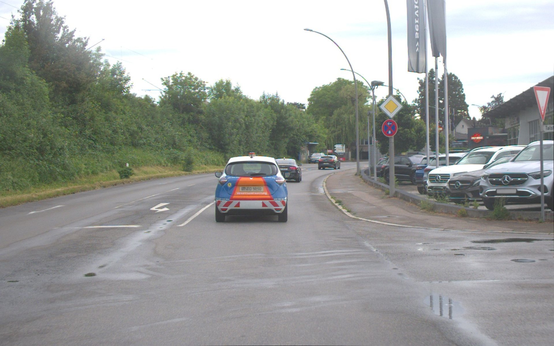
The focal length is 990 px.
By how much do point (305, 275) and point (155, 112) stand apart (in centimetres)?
6508

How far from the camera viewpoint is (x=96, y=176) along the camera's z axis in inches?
2065

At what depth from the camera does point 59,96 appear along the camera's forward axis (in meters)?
54.9

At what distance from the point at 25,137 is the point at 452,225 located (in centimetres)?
2574

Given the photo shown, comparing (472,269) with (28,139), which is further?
(28,139)

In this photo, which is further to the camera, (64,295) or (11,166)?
(11,166)

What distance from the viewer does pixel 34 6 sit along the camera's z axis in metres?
56.7

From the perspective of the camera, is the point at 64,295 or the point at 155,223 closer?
the point at 64,295

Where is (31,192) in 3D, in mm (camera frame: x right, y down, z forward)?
(-9555, 903, 38789)

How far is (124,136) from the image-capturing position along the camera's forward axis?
205 feet

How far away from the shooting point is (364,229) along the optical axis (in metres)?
22.0

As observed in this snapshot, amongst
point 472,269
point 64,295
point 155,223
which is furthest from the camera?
point 155,223

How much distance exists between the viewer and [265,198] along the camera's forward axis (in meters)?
22.2

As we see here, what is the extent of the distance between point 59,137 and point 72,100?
1054 centimetres

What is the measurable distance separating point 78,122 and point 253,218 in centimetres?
3532

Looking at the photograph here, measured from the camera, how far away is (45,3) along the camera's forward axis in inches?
2243

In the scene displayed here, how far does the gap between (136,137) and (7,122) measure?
86.8ft

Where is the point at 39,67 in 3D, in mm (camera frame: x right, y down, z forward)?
(-12998, -5604, 54521)

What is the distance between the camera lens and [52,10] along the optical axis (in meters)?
56.4

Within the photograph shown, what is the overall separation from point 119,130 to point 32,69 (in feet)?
50.4

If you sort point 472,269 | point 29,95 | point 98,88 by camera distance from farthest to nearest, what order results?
point 98,88
point 29,95
point 472,269

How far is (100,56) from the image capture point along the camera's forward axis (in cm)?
6007

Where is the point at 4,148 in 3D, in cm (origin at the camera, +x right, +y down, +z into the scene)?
(-1040, -80, 3805)
